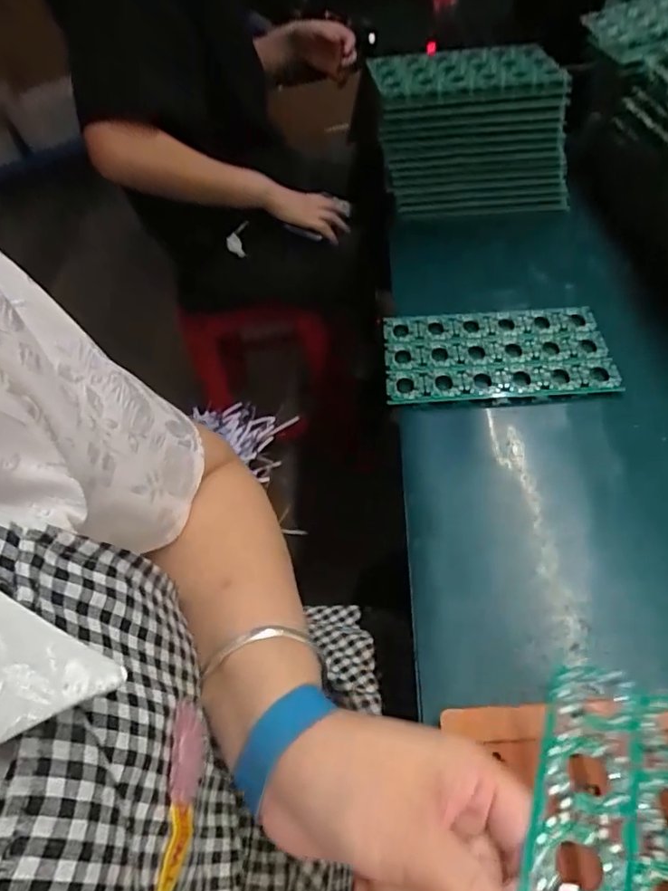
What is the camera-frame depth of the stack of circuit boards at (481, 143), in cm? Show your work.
Edge pixels: (378, 133), (564, 133)
Physical size parallel to the image plane ≈ 23.0 cm
Apparent size = 564 − 378 = 186 px
Focal length ≈ 550 px
Depth = focal length × physical size ÷ apparent size = 550 × 23.0 ÷ 186 = 68.0 cm
